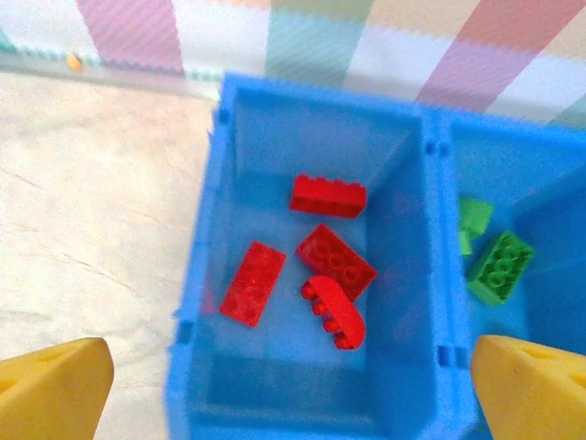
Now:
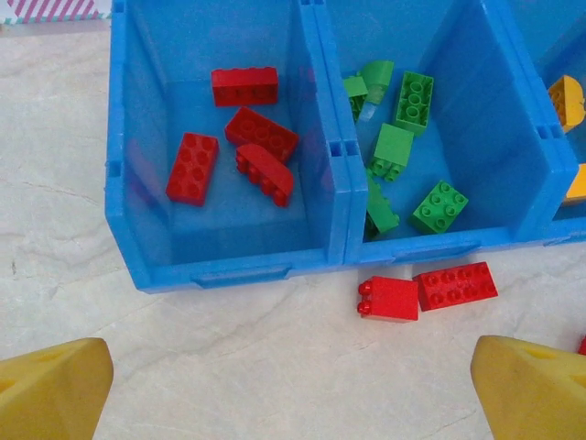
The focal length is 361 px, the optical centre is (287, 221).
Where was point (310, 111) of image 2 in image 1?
[411, 279]
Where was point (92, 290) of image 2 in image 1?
[112, 405]
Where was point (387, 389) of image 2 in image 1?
out of view
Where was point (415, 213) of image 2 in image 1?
hidden
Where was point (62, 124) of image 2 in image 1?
[120, 193]
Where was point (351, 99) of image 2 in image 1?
hidden
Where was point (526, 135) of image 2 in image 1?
out of view
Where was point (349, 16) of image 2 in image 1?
[462, 158]
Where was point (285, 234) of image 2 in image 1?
[338, 382]
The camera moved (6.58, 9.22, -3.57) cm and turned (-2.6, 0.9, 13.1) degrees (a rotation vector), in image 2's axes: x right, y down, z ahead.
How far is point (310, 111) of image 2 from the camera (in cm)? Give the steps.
In image 1: (411, 279)
Lens distortion: small
Without the rotation = (411, 279) rotated by (2.6, -0.9, -13.1) degrees = (412, 234)
Disparity in y = 234 - 111 = 123 px
Pixels from centre = 234 - 221 = 13 px
Depth = (focal length × move down - pixels from centre × move ahead) / disparity = (361 × 9.22 - 13 × (-3.57)) / 123 = (3328.42 - (-46.41)) / 123 = 3374.83 / 123 = 27.4 cm
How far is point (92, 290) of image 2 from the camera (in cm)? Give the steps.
In image 1: (112, 405)
Lens distortion: small
Without the rotation = (112, 405) rotated by (2.6, -0.9, -13.1) degrees = (153, 421)
Disparity in y = 421 - 290 = 131 px
Pixels from centre = 421 - 221 = 200 px
Depth = (focal length × move down - pixels from centre × move ahead) / disparity = (361 × 9.22 - 200 × (-3.57)) / 131 = (3328.42 - (-714)) / 131 = 4042.42 / 131 = 30.9 cm
